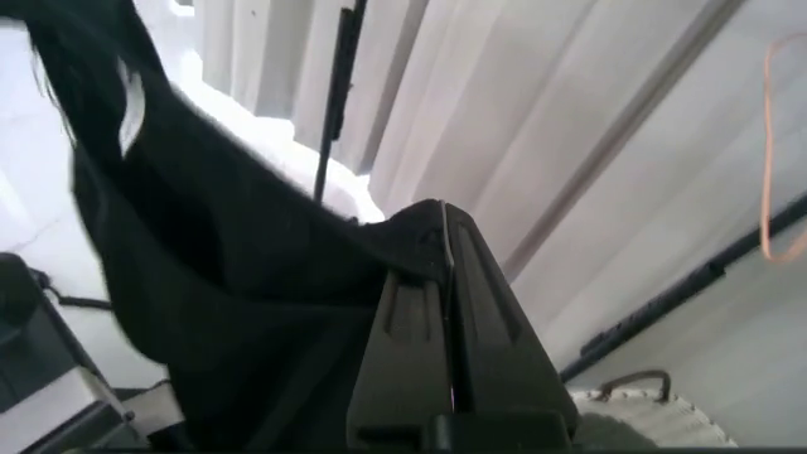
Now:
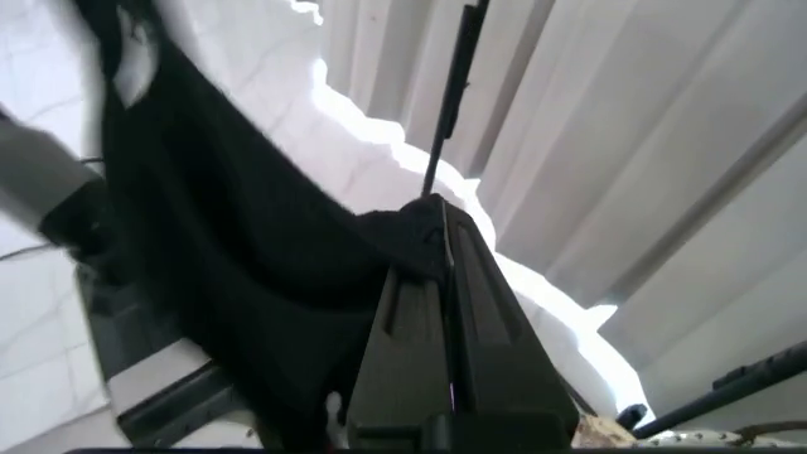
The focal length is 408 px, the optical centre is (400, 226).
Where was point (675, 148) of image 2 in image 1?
[540, 144]
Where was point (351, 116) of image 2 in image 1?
[234, 115]
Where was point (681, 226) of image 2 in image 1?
[549, 213]
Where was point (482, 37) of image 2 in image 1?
[363, 37]
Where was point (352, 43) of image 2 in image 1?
[228, 38]
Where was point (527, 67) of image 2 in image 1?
[408, 68]
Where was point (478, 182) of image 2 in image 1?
[368, 178]
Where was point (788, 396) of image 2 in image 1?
[635, 349]
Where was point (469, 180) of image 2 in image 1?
[360, 177]
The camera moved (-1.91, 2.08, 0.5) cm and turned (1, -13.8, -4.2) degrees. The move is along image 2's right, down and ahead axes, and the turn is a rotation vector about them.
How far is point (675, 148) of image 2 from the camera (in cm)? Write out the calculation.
Match in image 1: (540, 144)
Lens distortion: small
Corrected for the turn = (540, 144) rotated by (-1, 13.8, 4.2) degrees = (668, 157)
Shift in y = 157 - 148 = 9 px, too small to triangulate
Depth by eye ~ 84.0 cm
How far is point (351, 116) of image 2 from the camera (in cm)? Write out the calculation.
Match in image 1: (234, 115)
Lens distortion: small
Corrected for the turn = (234, 115) rotated by (-1, 13.8, 4.2) degrees = (348, 122)
Shift in y = 122 - 116 = 6 px, too small to triangulate
Depth by eye ~ 166.9 cm
